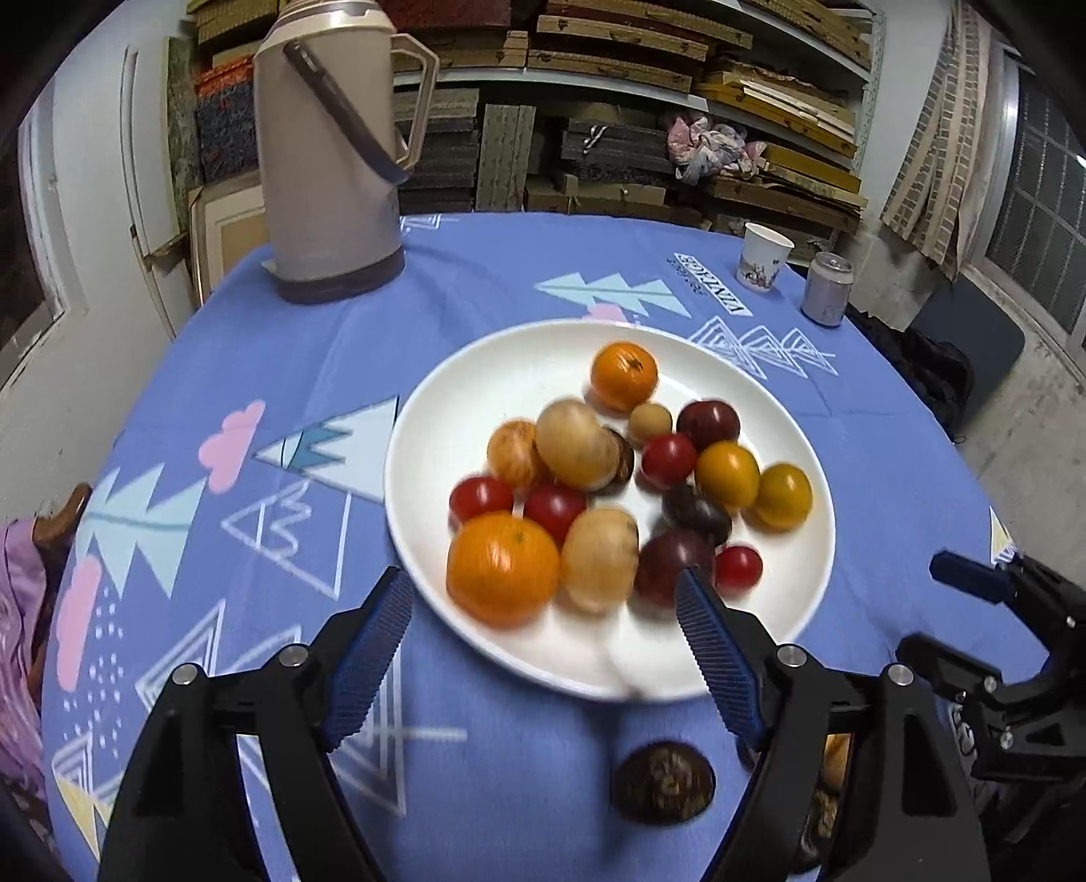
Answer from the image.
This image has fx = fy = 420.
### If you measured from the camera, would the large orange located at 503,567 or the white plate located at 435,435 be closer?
large orange

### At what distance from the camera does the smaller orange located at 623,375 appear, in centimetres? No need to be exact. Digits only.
26

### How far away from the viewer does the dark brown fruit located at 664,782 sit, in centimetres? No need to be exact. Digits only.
12

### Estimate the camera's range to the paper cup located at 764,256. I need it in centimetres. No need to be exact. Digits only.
45

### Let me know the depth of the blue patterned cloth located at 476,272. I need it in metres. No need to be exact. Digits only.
0.43

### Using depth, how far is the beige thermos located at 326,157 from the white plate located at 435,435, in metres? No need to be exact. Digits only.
0.30

